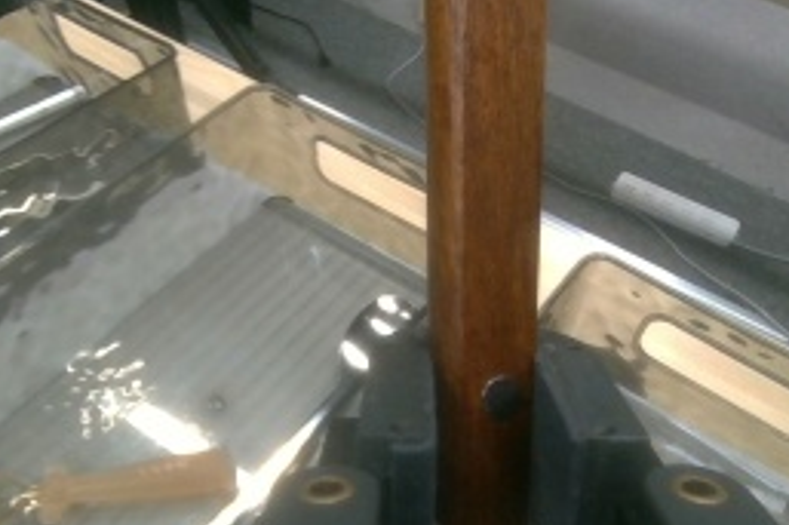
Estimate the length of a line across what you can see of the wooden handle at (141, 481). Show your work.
Actual size ≈ 8.1 cm
Edges: (38, 500), (232, 466)
Apparent size = √((232 − 38)² + (500 − 466)²) = 197 px
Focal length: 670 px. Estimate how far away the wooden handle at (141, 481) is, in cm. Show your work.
Distance = focal length × actual size / apparent size = 670 × 8.1 / 197 = 27.5 cm
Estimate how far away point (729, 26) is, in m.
1.91
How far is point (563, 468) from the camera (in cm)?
7.3
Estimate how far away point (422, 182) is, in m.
0.32
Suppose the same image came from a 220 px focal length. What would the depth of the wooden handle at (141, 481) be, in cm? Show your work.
Distance = focal length × actual size / apparent size = 220 × 8.1 / 197 = 9.0 cm
